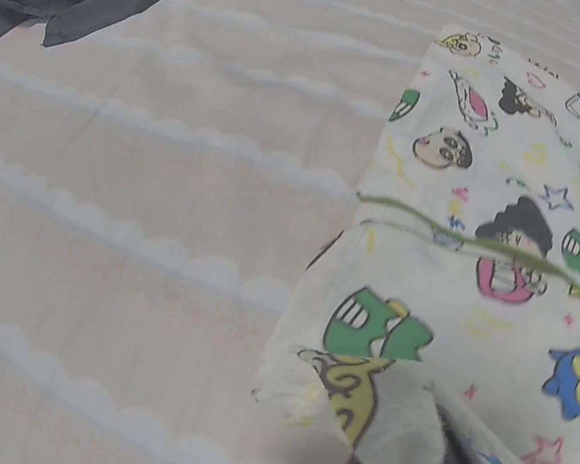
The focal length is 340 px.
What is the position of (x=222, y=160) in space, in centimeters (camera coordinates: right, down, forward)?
(-4.2, -4.3, 21.4)

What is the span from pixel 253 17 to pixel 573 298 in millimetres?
360

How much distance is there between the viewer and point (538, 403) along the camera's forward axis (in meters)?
0.125

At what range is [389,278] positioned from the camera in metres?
0.163

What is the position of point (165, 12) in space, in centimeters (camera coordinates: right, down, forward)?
(-14.0, -21.6, 32.2)

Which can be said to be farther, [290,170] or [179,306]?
[290,170]

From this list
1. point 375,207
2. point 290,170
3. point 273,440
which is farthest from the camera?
point 290,170

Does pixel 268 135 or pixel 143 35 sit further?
pixel 143 35

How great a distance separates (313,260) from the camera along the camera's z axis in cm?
17.7

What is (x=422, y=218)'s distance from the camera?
0.180 m

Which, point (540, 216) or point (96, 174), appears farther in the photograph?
point (96, 174)

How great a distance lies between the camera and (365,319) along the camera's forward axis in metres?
0.153

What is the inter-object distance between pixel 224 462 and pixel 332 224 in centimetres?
12.7

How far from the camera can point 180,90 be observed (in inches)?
9.93

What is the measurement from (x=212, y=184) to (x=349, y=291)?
0.334 ft

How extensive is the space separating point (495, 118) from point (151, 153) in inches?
9.63

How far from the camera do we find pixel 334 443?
0.129m

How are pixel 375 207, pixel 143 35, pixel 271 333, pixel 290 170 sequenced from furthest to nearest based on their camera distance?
pixel 143 35
pixel 290 170
pixel 375 207
pixel 271 333

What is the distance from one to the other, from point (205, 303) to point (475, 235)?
14.8cm

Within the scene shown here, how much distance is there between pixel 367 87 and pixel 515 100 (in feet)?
0.415

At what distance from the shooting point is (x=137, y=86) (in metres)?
0.258

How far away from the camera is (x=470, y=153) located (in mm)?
208

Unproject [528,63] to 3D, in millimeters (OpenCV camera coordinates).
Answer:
(224, -174, 259)
